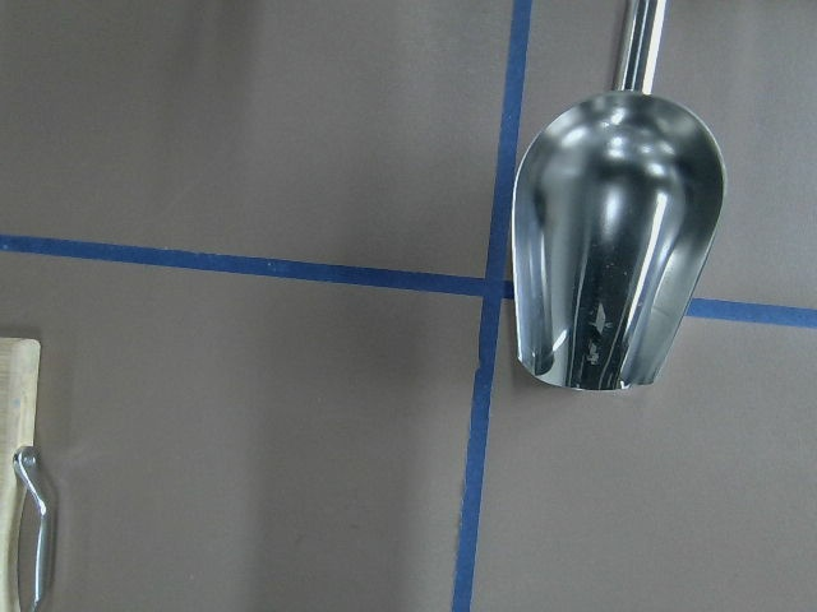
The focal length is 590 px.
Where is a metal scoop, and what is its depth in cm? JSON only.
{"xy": [613, 244], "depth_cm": 29.1}
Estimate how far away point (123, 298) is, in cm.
34.4
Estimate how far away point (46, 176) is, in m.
0.351
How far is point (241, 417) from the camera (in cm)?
33.6
